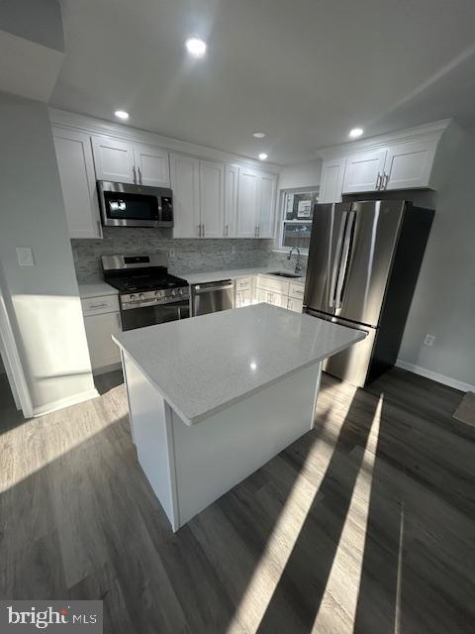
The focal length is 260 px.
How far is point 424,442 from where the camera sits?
2.07 meters

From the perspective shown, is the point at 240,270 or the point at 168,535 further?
the point at 240,270

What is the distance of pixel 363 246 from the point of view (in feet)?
8.19

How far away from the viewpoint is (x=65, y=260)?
6.73 feet

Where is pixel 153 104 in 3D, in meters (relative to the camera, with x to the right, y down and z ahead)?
(-0.69, -1.76, 2.15)

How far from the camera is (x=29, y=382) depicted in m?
2.13

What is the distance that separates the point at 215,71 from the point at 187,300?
2.16 meters

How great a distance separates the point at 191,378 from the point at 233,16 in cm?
174

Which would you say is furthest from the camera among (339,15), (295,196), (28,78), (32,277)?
(295,196)

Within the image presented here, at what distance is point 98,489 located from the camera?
1.60 metres

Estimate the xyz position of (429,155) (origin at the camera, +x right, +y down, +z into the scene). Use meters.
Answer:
(1.74, -1.46, 2.35)

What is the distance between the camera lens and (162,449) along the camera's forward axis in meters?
1.30

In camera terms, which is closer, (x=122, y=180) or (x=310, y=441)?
(x=310, y=441)

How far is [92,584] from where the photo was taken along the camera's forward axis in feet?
3.84

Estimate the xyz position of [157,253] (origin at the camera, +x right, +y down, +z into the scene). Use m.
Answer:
(-1.06, -0.85, 3.46)

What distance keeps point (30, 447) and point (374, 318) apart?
3099mm

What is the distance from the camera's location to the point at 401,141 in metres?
2.48

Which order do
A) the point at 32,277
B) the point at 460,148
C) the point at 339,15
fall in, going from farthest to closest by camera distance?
the point at 460,148 > the point at 32,277 > the point at 339,15

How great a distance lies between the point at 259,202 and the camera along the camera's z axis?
403cm

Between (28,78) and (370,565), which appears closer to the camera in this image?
(370,565)

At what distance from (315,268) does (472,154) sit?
1.74 m

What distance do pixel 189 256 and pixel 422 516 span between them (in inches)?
141

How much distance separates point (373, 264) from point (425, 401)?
1.46m
